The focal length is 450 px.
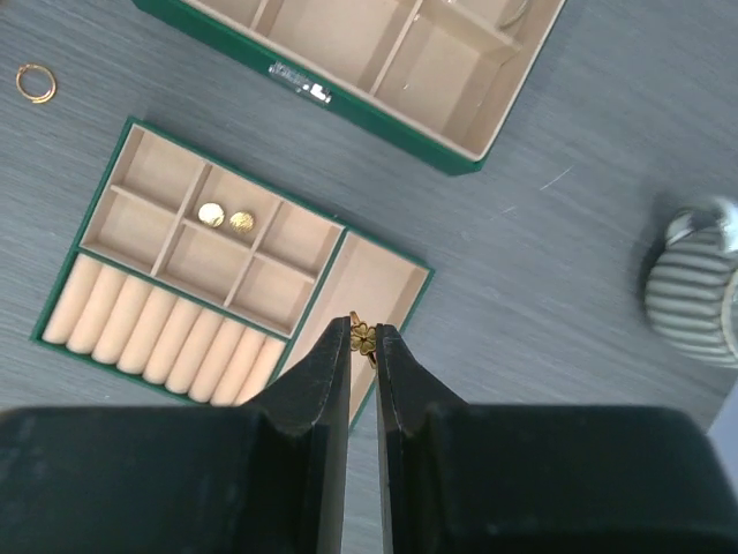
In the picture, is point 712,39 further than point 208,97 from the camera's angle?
Yes

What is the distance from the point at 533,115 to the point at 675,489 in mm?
336

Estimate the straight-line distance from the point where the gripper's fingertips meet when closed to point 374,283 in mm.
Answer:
176

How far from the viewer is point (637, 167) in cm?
34.3

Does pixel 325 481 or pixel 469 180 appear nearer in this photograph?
pixel 325 481

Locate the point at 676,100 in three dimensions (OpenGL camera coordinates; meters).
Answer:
(0.232, 0.133, -0.339)

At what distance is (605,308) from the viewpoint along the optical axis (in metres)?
0.36

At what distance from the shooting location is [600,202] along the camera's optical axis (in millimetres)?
343

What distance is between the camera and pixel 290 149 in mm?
305

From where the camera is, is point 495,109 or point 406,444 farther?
point 495,109

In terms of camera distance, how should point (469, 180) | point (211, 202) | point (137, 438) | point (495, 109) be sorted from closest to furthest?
point (137, 438)
point (495, 109)
point (211, 202)
point (469, 180)

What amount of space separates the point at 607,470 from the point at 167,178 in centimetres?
31.0

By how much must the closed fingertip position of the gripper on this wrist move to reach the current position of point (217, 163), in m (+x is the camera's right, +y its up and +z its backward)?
(-0.093, 0.088, -0.130)

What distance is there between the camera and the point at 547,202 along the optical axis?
33.7cm

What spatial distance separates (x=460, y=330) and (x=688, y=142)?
0.23m

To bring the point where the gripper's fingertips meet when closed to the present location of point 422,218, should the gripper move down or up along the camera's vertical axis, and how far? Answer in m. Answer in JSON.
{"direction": "up", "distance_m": 0.059}

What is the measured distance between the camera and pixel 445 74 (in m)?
0.31

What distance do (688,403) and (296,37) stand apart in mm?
427

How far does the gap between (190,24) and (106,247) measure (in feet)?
0.48

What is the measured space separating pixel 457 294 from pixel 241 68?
0.22 meters

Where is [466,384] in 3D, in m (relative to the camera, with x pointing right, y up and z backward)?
(0.074, -0.084, -0.352)

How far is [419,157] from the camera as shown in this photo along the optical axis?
0.31 meters

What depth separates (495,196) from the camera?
1.085ft

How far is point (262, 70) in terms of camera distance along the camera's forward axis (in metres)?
0.28

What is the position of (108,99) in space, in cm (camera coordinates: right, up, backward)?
(-16.7, 11.2, -28.4)

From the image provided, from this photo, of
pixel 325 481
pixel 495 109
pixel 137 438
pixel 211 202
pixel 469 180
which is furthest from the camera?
pixel 469 180

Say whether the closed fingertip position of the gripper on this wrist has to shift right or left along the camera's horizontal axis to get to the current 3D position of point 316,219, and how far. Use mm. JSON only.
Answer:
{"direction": "left", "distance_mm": 34}
